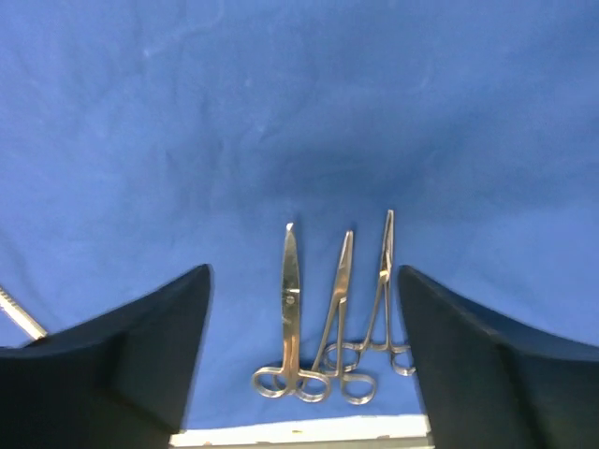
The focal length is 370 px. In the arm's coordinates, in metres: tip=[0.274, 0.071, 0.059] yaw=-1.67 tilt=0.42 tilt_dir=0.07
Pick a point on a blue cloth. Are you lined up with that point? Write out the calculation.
Blue cloth: pixel (171, 130)
Spot straight below the gripper: (311, 224)
Gap right in the image ≈ -0.065 m
Gap up in the image ≈ 0.048 m
Image right, in the arm's axes = (cos(yaw), sin(yaw)) = (cos(-1.67), sin(-1.67)) = (-0.099, -0.995)
Image up, in the arm's axes = (-sin(yaw), cos(yaw)) = (0.995, -0.099)
Move = gap right * image right + gap up * image up = -0.065 * (-0.099, -0.995) + 0.048 * (0.995, -0.099) = (0.054, 0.060) m
Target = tip + move = (0.274, 0.071) + (0.054, 0.060) = (0.328, 0.131) m
Distance to move = sqrt(0.054^2 + 0.060^2) = 0.081 m
Lined up (within 0.02 m)? 0.081 >= 0.02, so no
